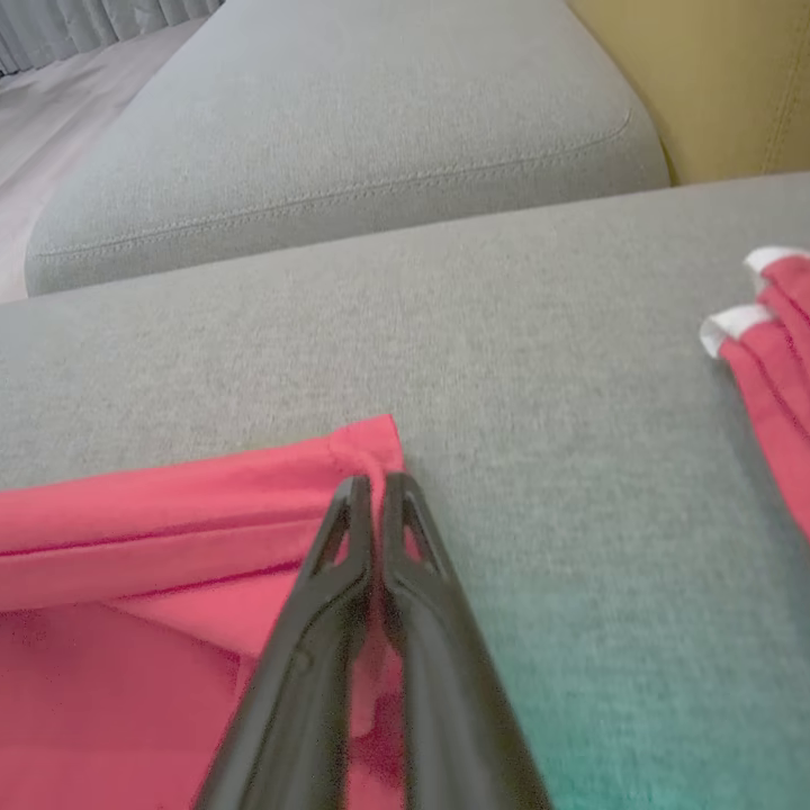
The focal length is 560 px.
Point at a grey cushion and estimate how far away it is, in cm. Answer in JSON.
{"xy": [338, 119], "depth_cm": 43.6}
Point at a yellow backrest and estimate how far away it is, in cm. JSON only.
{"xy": [788, 86], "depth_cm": 31.3}
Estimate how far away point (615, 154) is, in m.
0.390
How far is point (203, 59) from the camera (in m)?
0.641
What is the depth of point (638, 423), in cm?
15.9
